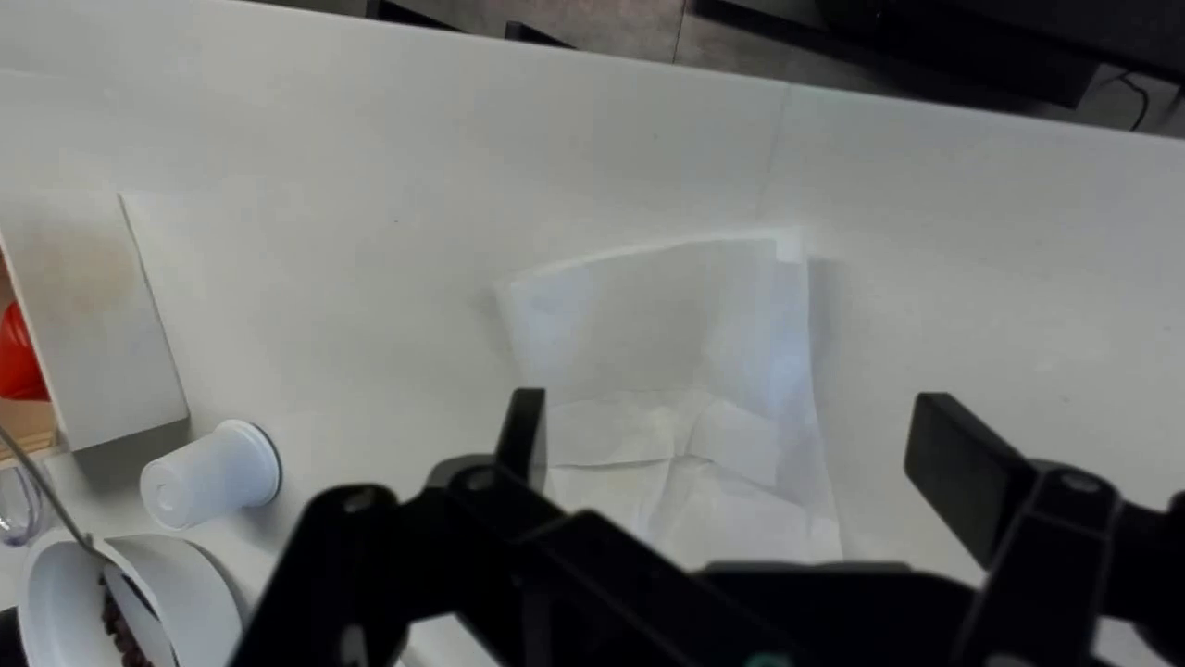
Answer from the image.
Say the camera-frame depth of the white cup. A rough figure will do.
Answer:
34 centimeters
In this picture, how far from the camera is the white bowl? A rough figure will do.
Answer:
36 centimeters
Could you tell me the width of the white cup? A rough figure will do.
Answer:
4 centimeters
